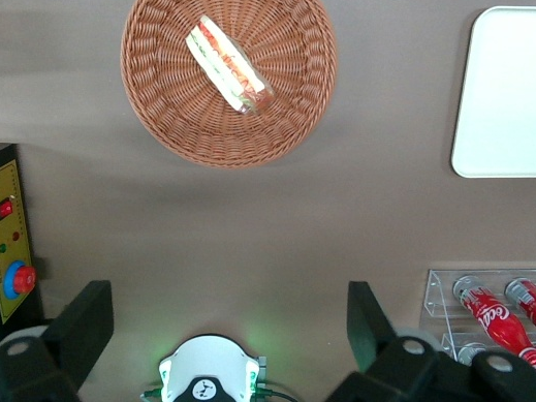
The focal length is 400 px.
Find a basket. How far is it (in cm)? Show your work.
Position in the image: (162, 103)
Opposite edges: (121, 57), (337, 57)
Size in pixels = 337 − 121 = 216 px
Physical size ≈ 29.2 cm
Distance from the camera = focal length × physical size ÷ size in pixels = 400 × 29.2 ÷ 216 = 54.1 cm
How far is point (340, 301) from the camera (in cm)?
73.4
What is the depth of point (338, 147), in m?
0.643
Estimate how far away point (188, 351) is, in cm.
71.2
